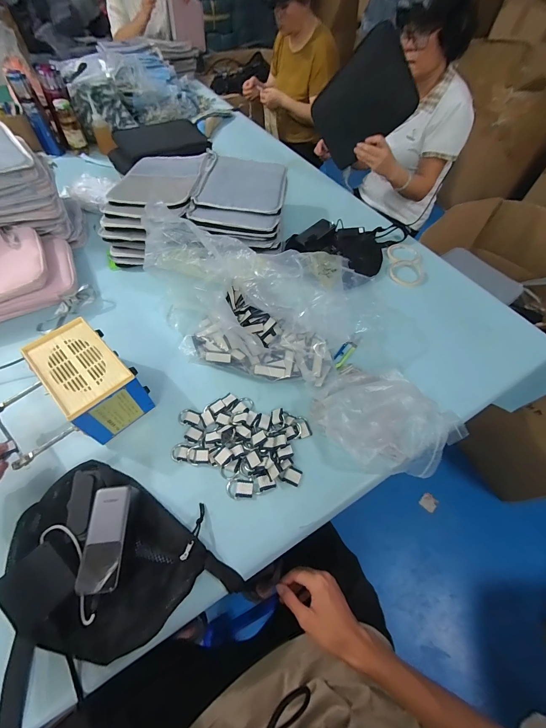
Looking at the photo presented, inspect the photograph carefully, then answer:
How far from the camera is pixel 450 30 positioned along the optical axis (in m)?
0.908

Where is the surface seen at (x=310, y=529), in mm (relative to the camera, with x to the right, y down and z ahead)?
(60, 268, 469)

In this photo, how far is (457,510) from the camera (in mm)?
1178

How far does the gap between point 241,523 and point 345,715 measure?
10.78 inches

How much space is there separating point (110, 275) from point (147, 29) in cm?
208.9

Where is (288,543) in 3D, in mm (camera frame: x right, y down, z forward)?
(25, 286, 462)

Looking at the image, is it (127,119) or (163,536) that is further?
(127,119)

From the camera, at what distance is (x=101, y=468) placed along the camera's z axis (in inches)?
18.74

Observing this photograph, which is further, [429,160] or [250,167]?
[429,160]

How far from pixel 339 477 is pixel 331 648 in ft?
0.733

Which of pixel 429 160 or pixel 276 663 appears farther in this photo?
pixel 429 160

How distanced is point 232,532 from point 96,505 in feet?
0.679

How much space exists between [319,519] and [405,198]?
4.048 ft

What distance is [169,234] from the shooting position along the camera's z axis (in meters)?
0.627

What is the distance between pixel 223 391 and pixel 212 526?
24.2cm

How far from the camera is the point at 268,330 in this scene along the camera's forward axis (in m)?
0.663

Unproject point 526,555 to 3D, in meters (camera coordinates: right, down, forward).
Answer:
(1.013, 0.766, 1.157)

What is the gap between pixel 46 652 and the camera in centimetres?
37.1

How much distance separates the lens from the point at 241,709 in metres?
0.419

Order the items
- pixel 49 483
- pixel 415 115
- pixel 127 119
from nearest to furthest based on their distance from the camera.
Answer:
pixel 49 483, pixel 415 115, pixel 127 119

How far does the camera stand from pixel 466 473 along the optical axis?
3.911 ft

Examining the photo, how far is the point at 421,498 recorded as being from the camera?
45.17 inches

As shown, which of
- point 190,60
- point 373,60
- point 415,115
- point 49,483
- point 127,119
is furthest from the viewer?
point 190,60
